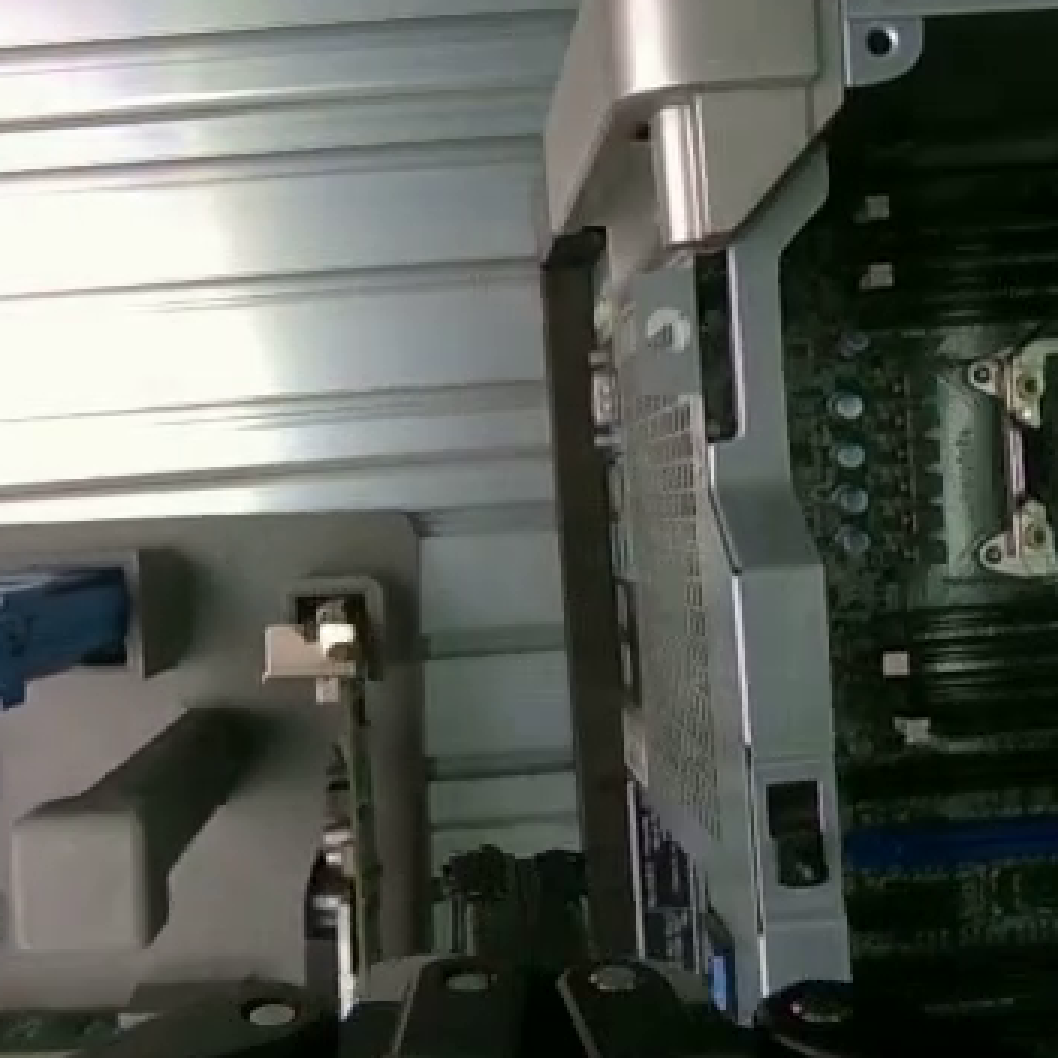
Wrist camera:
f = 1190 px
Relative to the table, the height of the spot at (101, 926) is 13.8 centimeters.
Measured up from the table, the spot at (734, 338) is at 14.3 centimeters.
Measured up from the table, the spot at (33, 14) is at 0.0 centimeters.
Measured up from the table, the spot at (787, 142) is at 15.8 centimeters.
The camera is 37.8 centimeters above the table.
